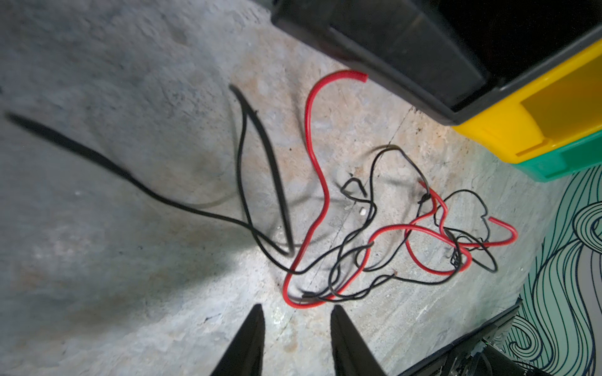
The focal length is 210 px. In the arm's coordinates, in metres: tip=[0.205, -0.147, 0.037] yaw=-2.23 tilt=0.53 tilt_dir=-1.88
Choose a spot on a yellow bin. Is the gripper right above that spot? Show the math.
Yellow bin: at (523, 118)
Where the gripper would land: (266, 272)
Error right in the image: about 0.163 m
Error up in the image: about 0.081 m
Image right, in the arm's axes = (cos(yaw), sin(yaw)) = (cos(-2.23), sin(-2.23)) = (-0.612, -0.790)
Image up, in the arm's axes = (-sin(yaw), cos(yaw)) = (0.790, -0.612)
Move = error right * image right + error up * image up = 0.163 * (-0.612, -0.790) + 0.081 * (0.790, -0.612) = (-0.036, -0.178) m
Target = tip + move = (0.205, -0.147) + (-0.036, -0.178) = (0.169, -0.325) m
Length of the move = sqrt((-0.036)^2 + (-0.178)^2) = 0.182 m
Lined up (within 0.02 m)? 0.182 >= 0.02, so no
